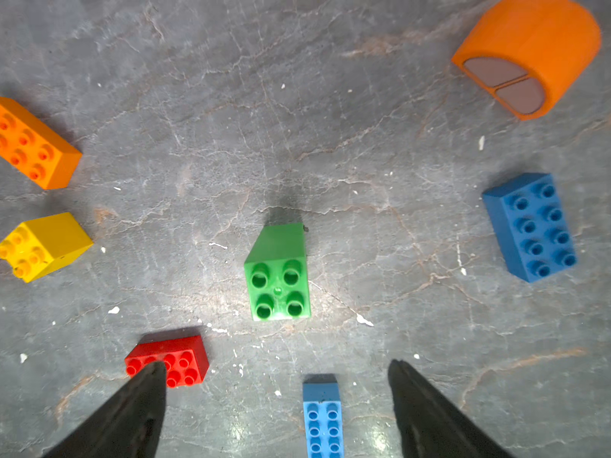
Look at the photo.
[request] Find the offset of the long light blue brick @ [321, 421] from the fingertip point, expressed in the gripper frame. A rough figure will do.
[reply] right: 36 mm, then down: 146 mm, then forward: 65 mm
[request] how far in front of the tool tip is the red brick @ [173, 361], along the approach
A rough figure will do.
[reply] 85 mm
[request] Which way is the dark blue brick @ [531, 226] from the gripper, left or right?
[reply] right
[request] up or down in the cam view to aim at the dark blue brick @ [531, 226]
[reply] up
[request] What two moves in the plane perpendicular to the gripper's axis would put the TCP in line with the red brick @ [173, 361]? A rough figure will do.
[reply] left: 90 mm, then down: 103 mm
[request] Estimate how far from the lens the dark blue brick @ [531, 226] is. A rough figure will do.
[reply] 171 mm
